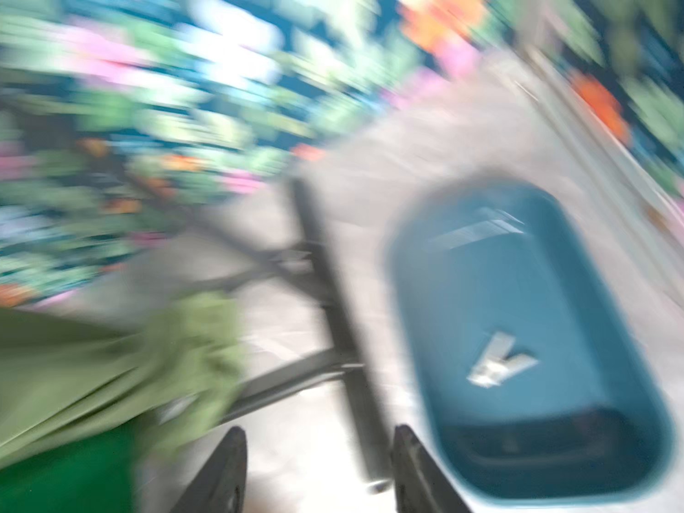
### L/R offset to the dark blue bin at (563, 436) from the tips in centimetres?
Around 22.2 centimetres to the right.

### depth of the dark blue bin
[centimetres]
That's 27.3 centimetres.

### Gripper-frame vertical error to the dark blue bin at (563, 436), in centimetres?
The gripper should go 15.9 centimetres down.

